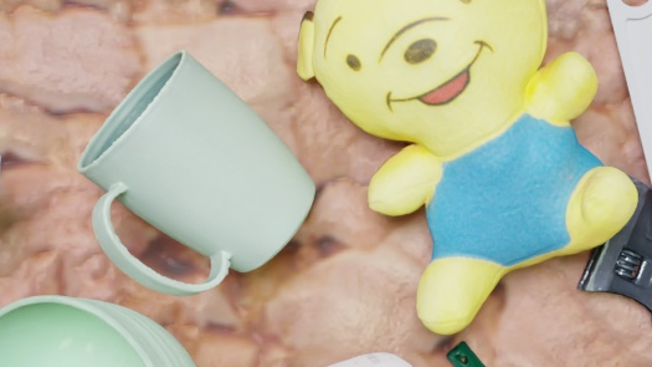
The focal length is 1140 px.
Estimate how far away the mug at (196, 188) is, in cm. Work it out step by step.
Edge pixels: (115, 107), (269, 261)
Real size ≈ 11.4 cm
Apparent size = √((269 − 115)² + (261 − 107)²) = 218 px
Depth = focal length × real size ÷ apparent size = 1140 × 11.4 ÷ 218 = 59.6 cm
